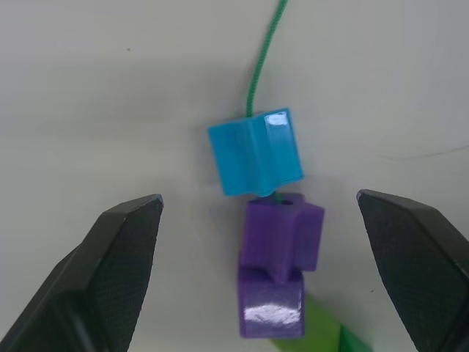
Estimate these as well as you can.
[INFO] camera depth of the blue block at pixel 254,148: 0.11 m
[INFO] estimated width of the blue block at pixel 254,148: 0.03 m
